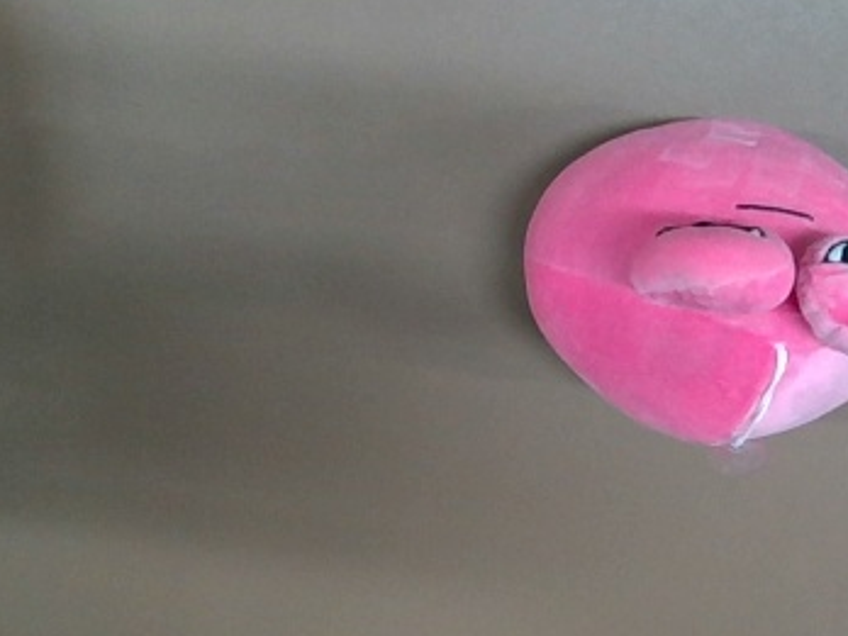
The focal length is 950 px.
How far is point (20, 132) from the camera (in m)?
0.532
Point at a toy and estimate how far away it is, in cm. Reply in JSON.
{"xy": [717, 276], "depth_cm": 33.8}
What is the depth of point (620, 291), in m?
0.418
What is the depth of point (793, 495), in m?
0.578
